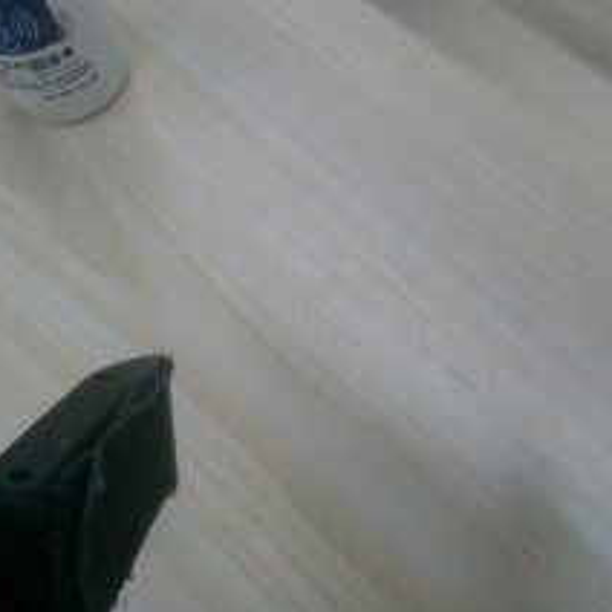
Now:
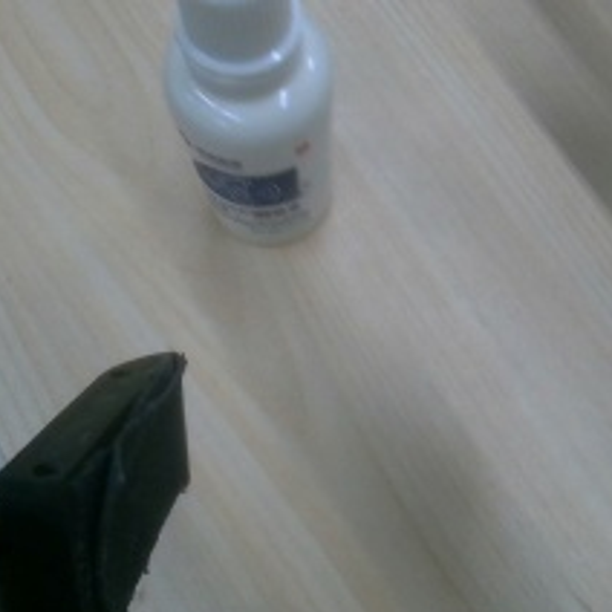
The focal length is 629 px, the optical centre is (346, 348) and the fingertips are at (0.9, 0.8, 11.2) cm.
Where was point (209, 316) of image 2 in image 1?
[27, 196]
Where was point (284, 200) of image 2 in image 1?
[50, 41]
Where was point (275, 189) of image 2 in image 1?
[26, 17]
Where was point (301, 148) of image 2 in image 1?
out of view
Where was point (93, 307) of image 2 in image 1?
out of view
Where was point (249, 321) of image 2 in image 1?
[67, 193]
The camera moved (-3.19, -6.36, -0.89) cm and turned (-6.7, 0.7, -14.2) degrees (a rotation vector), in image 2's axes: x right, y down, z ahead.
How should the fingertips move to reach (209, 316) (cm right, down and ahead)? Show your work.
Match in image 1: (27, 196)
Lens distortion: small
Without the rotation = (27, 196) rotated by (6.7, -0.7, 14.2) degrees = (62, 35)
Disparity in y = 35 - 316 = -281 px
Pixels from centre = 35 - 348 = -313 px
Depth = (focal length * move down - pixels from centre * move ahead) / disparity = (629 * (-6.36) - (-313) * (-0.89)) / (-281) = (-4000.44 - 278.57) / (-281) = -4279.01 / (-281) = 15.2 cm
Right of the camera = (x - centre x) * depth / focal length = (209 - 346) * 15.2 / 629 = -3.3 cm
Down from the camera = (y - centre y) * depth / focal length = (316 - 348) * 15.2 / 629 = -0.8 cm
Offset = (right, down, depth) - fingertips = (-3.3, -0.8, 15.2) - (0.9, 0.8, 11.2) = (-4.2, -1.6, 4.0) cm
Between the fingers? no
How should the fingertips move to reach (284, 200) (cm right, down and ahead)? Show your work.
Match in image 1: (50, 41)
Lens distortion: small
Without the rotation = (50, 41) rotated by (6.7, -0.7, 14.2) degrees = (119, -129)
Disparity in y = -129 - 200 = -329 px
Pixels from centre = -129 - 348 = -477 px
Depth = (focal length * move down - pixels from centre * move ahead) / disparity = (629 * (-6.36) - (-477) * (-0.89)) / (-329) = (-4000.44 - 424.53) / (-329) = -4424.97 / (-329) = 13.4 cm
Right of the camera = (x - centre x) * depth / focal length = (284 - 346) * 13.4 / 629 = -1.3 cm
Down from the camera = (y - centre y) * depth / focal length = (200 - 348) * 13.4 / 629 = -3.2 cm
Offset = (right, down, depth) - fingertips = (-1.3, -3.2, 13.4) - (0.9, 0.8, 11.2) = (-2.2, -4.0, 2.2) cm
Between the fingers? no
